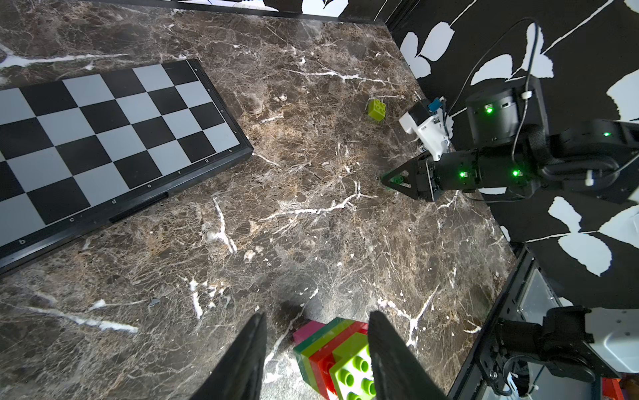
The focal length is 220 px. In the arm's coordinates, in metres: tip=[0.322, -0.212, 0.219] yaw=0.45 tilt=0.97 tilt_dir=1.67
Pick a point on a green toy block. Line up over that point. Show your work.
Green toy block: pixel (351, 371)
Where the gripper would land: (235, 308)
Gap right in the picture ≈ 0.073 m
Gap up in the picture ≈ -0.040 m
Picture right, in the arm's axes = (cos(yaw), sin(yaw)) = (cos(0.45), sin(0.45)) = (0.900, 0.435)
Picture up, in the arm's axes = (-sin(yaw), cos(yaw)) = (-0.435, 0.900)
Move = gap right * picture right + gap up * picture up = 0.073 * (0.900, 0.435) + (-0.040) * (-0.435, 0.900) = (0.083, -0.004) m
Goal = tip + move = (0.322, -0.212) + (0.083, -0.004) = (0.405, -0.216) m
Distance to move = sqrt(0.083^2 + (-0.004)^2) = 0.083 m
Lined up before moving (within 0.02 m)? 0.083 >= 0.02, so no
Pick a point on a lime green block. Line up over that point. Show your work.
Lime green block: pixel (331, 329)
Where the gripper would land: (235, 308)
Gap right in the picture ≈ 0.095 m
Gap up in the picture ≈ -0.020 m
Picture right, in the arm's axes = (cos(yaw), sin(yaw)) = (cos(0.45), sin(0.45)) = (0.900, 0.435)
Picture up, in the arm's axes = (-sin(yaw), cos(yaw)) = (-0.435, 0.900)
Move = gap right * picture right + gap up * picture up = 0.095 * (0.900, 0.435) + (-0.020) * (-0.435, 0.900) = (0.094, 0.023) m
Goal = tip + move = (0.322, -0.212) + (0.094, 0.023) = (0.416, -0.189) m
Distance to move = sqrt(0.094^2 + 0.023^2) = 0.097 m
Lined up before moving (within 0.02 m)? 0.097 >= 0.02, so no
